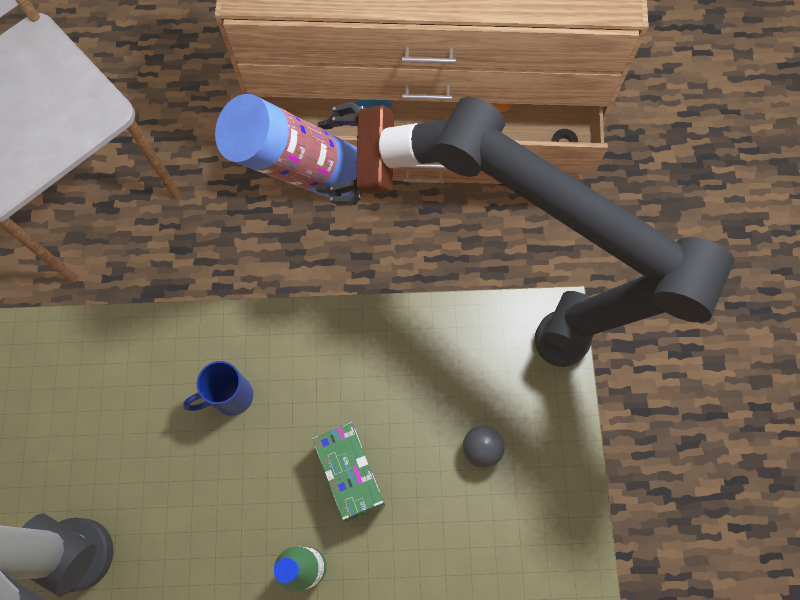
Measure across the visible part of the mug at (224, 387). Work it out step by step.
Physical span ≈ 8.6 cm
Opposite edges: (197, 384), (252, 391)
Span in the image = √((252 - 197)² + (391 - 384)²) = 55 px
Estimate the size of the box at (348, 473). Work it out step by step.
Physical span ≈ 13.2 cm
Opposite edges: (332, 431), (364, 513)
Span in the image = √((364 - 332)² + (513 - 431)²) = 88 px
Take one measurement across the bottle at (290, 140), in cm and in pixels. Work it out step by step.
Physical span ≈ 8.3 cm
Opposite edges: (273, 176), (301, 119)
Span in the image = √((301 - 273)² + (176 - 119)²) = 64 px
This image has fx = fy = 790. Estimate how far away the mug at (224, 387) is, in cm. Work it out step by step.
Depth = focal length · physical span / span in the image = 790 · 8.6 / 55 = 123.5 cm
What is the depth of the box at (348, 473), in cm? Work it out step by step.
Depth = focal length · physical span / span in the image = 790 · 13.2 / 88 = 118.5 cm
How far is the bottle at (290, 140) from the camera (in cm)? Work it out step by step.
Depth = focal length · physical span / span in the image = 790 · 8.3 / 64 = 102.5 cm
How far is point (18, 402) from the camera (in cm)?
131.5
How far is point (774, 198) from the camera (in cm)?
232.7
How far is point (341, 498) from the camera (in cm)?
118.9
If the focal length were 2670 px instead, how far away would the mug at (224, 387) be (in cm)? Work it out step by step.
Depth = focal length · physical span / span in the image = 2670 · 8.6 / 55 = 417.5 cm
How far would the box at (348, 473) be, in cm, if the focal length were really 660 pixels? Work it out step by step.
Depth = focal length · physical span / span in the image = 660 · 13.2 / 88 = 99.0 cm
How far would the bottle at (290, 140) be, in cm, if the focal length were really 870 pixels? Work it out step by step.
Depth = focal length · physical span / span in the image = 870 · 8.3 / 64 = 112.8 cm
